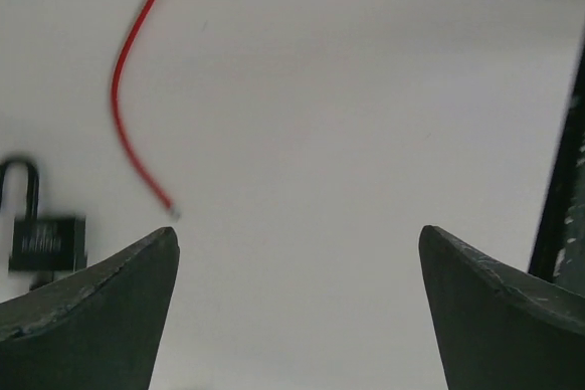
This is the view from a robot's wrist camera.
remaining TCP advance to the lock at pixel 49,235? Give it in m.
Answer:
0.107 metres
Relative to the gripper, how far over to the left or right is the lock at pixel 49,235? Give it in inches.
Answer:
left 8.0 inches
